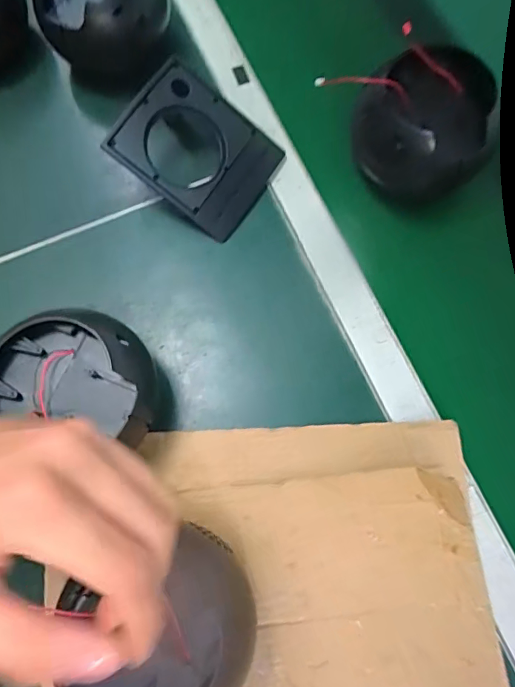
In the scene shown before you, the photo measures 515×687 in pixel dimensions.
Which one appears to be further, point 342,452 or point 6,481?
point 342,452

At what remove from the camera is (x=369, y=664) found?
1.177 feet

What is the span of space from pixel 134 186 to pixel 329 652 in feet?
1.493

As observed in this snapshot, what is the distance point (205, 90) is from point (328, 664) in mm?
503

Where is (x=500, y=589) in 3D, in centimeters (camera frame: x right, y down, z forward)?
(19.2, 19.4, 37.7)

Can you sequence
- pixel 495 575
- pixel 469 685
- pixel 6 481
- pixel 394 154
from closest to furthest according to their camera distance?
pixel 6 481 < pixel 469 685 < pixel 495 575 < pixel 394 154

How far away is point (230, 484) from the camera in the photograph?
0.400 metres

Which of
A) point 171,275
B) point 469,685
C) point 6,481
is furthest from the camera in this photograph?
point 171,275

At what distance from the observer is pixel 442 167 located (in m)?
0.427

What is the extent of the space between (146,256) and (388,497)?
317 millimetres

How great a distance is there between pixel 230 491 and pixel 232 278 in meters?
0.195

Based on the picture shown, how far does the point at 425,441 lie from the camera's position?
393mm

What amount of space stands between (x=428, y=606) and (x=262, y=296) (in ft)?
0.946

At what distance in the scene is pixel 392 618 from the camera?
365 millimetres

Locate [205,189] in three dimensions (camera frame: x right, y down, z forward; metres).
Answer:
(-0.050, -0.148, 0.459)

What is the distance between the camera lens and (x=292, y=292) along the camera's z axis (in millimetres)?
451

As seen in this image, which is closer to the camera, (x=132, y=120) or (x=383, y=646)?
(x=383, y=646)

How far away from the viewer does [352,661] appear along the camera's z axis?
1.184ft

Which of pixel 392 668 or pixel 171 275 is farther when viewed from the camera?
pixel 171 275

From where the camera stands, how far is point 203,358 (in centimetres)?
43.7

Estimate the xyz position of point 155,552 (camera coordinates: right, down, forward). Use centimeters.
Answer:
(-3.8, 7.7, 17.6)

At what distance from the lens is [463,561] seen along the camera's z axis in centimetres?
36.2

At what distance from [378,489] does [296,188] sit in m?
0.299
